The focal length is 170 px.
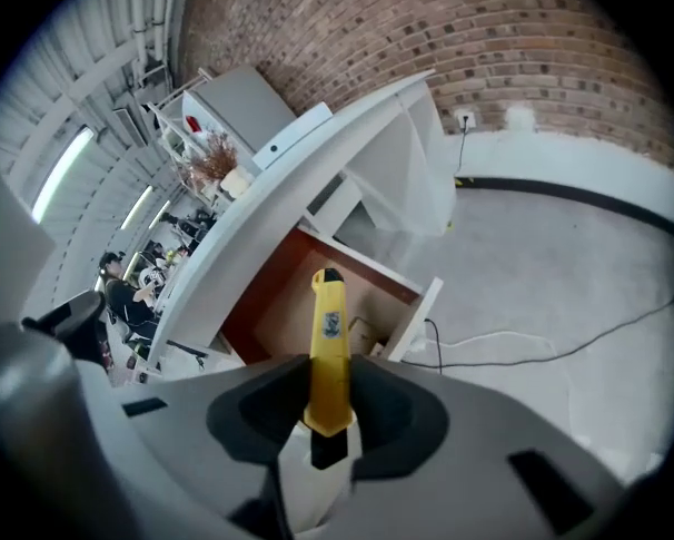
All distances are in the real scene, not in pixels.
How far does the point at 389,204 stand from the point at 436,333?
688mm

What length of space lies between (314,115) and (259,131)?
0.774 metres

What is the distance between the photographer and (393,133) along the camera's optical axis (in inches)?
20.07

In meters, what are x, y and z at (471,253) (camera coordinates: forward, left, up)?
(0.710, -0.662, 0.083)

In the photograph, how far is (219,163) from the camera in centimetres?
42.9

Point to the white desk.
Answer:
(309, 163)

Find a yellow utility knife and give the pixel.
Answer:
(328, 345)

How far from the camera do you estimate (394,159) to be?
61.9cm

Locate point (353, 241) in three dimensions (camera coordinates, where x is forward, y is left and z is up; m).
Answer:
(1.224, -0.119, 0.212)

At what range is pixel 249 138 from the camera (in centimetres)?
88.9

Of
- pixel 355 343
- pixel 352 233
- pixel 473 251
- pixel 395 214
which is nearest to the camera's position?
pixel 355 343

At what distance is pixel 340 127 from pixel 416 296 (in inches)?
12.26

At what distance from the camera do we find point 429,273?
78.7 centimetres

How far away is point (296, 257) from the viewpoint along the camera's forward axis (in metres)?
0.426

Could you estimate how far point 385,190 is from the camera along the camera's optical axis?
2.669 feet

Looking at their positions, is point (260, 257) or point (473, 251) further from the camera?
point (473, 251)

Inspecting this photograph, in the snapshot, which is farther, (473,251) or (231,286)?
(473,251)

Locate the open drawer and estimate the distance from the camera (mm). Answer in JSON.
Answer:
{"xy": [298, 307], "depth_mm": 405}

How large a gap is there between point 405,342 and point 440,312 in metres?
0.615

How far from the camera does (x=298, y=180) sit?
0.273 m
